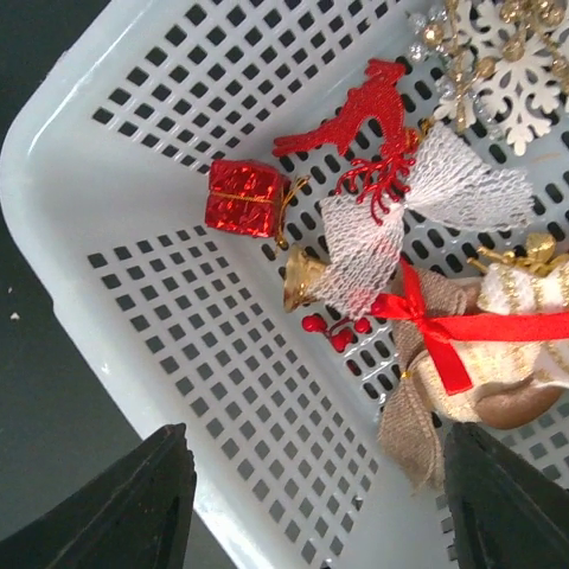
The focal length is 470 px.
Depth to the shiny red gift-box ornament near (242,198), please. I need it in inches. Maybe 8.6 inches.
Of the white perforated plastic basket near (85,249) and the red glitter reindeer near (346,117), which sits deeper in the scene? The red glitter reindeer is the farther one.
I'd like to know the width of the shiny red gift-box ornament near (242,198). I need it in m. I'd put it at 0.039 metres.
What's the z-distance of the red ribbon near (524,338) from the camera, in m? Looks like 0.204 metres.
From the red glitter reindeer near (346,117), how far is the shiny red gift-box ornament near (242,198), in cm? About 6.7 centimetres apart.
